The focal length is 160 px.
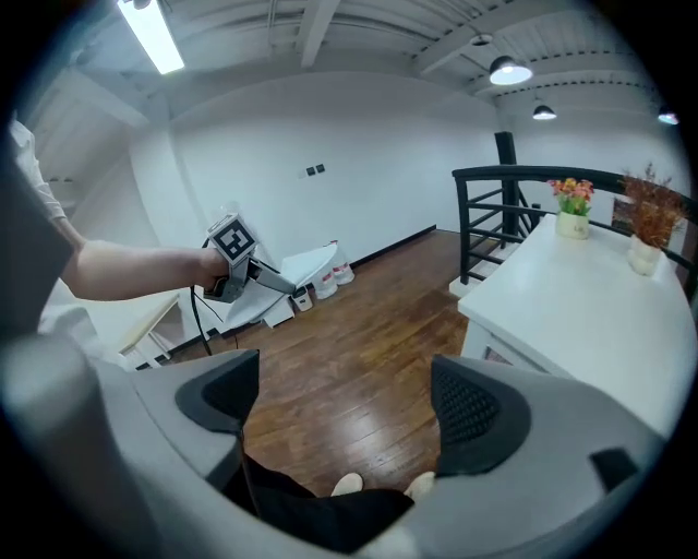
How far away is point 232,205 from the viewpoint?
155.8cm

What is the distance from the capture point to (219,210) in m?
1.523

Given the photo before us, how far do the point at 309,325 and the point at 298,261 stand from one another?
1.307 m

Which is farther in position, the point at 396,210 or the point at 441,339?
the point at 396,210

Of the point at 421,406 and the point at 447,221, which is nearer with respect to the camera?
the point at 421,406

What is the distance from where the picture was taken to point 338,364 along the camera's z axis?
1.122 meters

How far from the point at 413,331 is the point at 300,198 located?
183.1 cm

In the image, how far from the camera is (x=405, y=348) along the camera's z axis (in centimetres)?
106.4

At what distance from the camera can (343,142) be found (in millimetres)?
1729

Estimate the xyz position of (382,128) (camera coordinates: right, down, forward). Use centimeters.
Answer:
(49.4, -203.7, 179.8)

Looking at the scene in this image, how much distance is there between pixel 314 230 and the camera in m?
2.008

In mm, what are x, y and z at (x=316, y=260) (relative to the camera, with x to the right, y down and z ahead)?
(-74, -37, 401)

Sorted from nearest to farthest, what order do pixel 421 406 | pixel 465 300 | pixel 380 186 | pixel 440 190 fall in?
pixel 465 300
pixel 421 406
pixel 380 186
pixel 440 190

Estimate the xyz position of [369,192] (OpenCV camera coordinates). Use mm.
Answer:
(307, -1122, 2081)

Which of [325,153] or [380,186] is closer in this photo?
[325,153]

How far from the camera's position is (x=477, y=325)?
268 millimetres

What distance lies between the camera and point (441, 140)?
212.4cm

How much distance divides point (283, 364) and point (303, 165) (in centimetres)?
209.4

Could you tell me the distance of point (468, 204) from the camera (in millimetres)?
931

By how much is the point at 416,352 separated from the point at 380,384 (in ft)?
1.082

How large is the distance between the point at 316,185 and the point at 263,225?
0.799 m

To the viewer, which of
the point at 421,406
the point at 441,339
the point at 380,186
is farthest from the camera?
the point at 380,186

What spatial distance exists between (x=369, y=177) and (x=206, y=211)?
205.4cm
